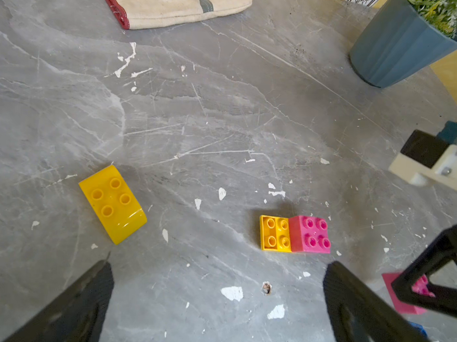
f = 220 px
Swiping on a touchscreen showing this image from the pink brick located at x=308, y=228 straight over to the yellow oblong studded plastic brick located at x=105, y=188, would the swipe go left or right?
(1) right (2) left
(2) left
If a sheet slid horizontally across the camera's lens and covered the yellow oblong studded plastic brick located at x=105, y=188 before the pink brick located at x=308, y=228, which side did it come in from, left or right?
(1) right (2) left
(2) left
